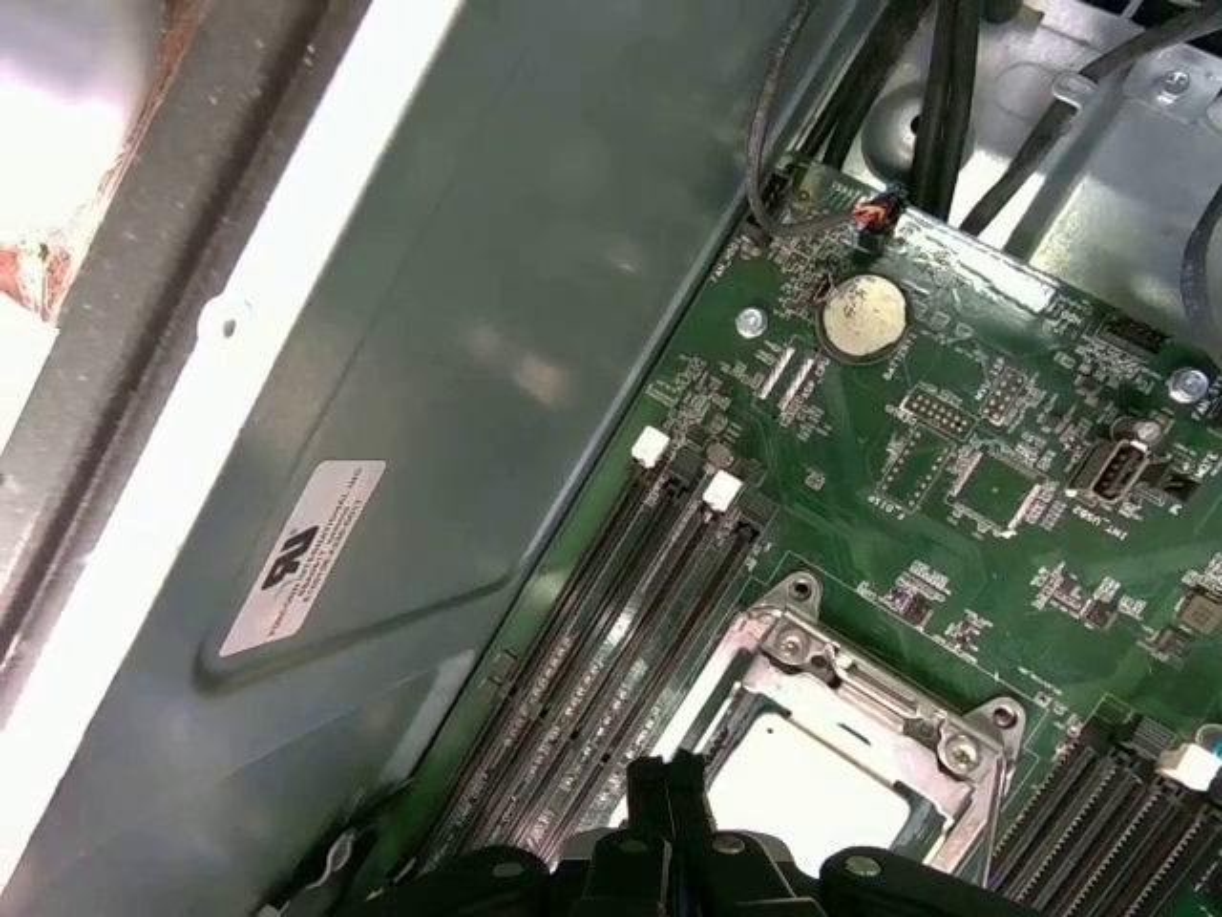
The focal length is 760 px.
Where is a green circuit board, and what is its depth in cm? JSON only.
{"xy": [923, 476], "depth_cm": 18.6}
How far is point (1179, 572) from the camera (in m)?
0.172
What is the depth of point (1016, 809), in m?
0.179
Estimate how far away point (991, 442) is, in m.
0.182
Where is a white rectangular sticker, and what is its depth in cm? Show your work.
Location: (329, 507)
Endpoints: (256, 646), (353, 461)
Size in pixels = √((353 - 256)² + (646 - 461)²) = 209 px
True size ≈ 3.0 cm
Depth = focal length · true size / size in pixels = 760 · 3.0 / 209 = 10.9 cm
